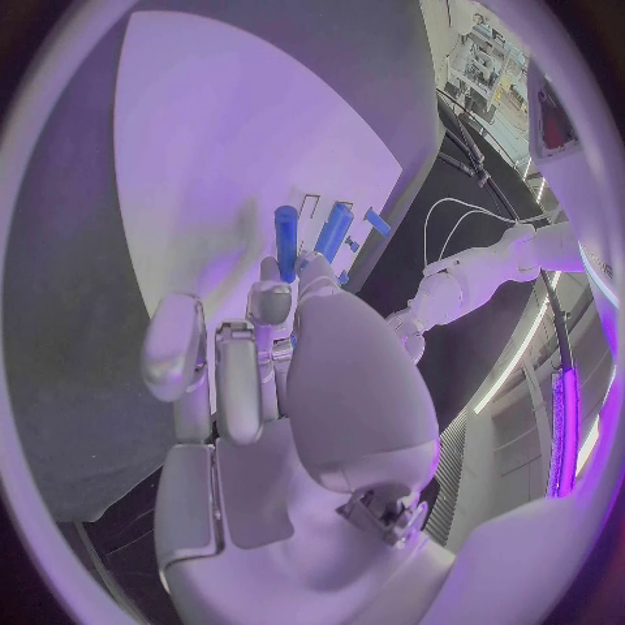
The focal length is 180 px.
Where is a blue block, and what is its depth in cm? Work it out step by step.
Pixel: (332, 233)
Edge pixels: (323, 226), (344, 237)
Span in the image = √((344 − 323)² + (237 − 226)²) = 24 px
Physical span ≈ 2.4 cm
Distance from the camera = focal length × physical span ÷ span in the image = 180 × 2.4 ÷ 24 = 18.0 cm
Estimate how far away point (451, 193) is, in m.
0.49
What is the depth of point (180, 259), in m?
0.09
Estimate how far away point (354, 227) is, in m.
0.26
